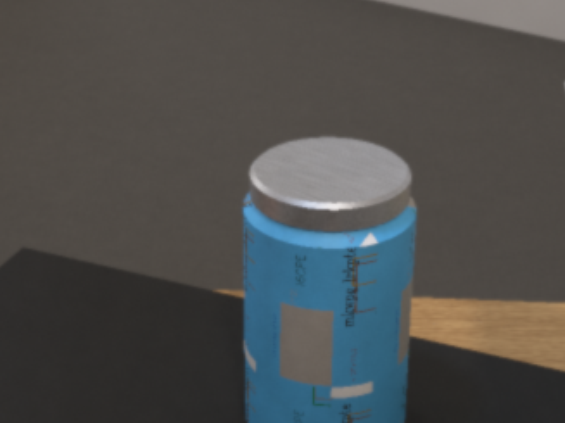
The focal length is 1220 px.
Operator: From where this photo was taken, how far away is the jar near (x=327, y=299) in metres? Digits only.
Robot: 0.56
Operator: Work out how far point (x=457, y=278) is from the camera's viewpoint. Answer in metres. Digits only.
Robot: 2.13
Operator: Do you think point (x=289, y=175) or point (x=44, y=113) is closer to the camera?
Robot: point (x=289, y=175)
